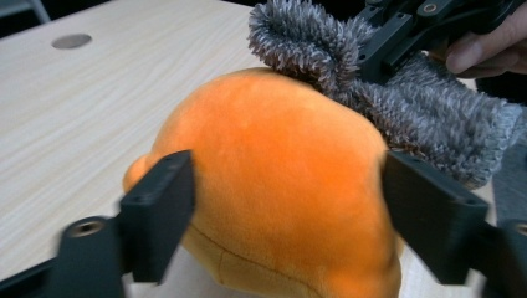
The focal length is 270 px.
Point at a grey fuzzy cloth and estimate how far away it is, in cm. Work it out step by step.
Location: (456, 127)
Edge pixels: (251, 14), (502, 153)
Apparent span = sqrt((502 - 251)^2 + (153 - 14)^2) = 287 px
Physical span ≈ 12.3 cm
Distance = focal length * physical span / apparent span = 270 * 12.3 / 287 = 11.6 cm
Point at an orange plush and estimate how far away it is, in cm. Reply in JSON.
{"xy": [290, 236], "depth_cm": 8.3}
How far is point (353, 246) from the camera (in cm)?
8.1
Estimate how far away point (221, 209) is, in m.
0.089
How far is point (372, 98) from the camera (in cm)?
12.3
